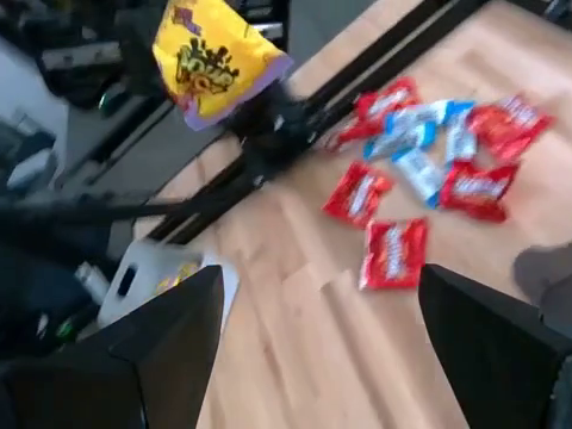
1. For pixel column 510, row 54 and pixel column 467, row 317, which is farther from the camera?
Pixel column 510, row 54
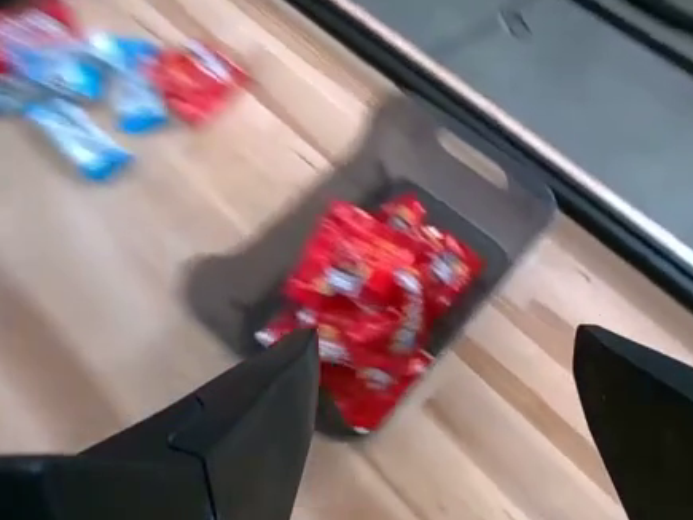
2. For pixel column 182, row 307 and pixel column 359, row 117, which is farther from the camera?
Pixel column 359, row 117
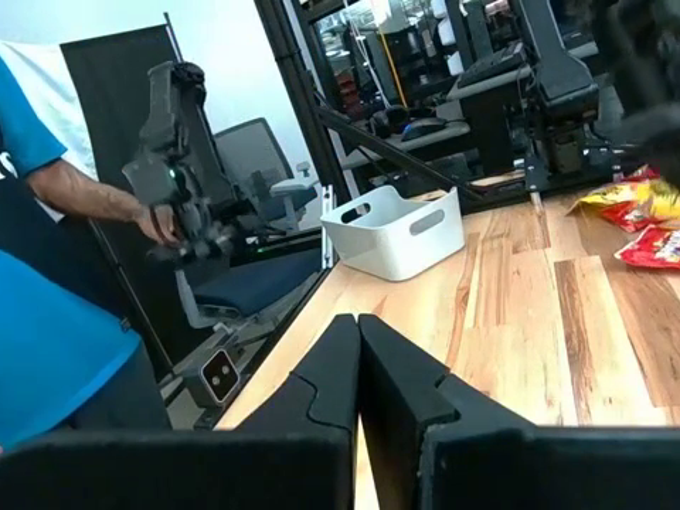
3. For pixel column 505, row 332 and pixel column 377, row 63, which is farther from the camera?
Pixel column 377, row 63
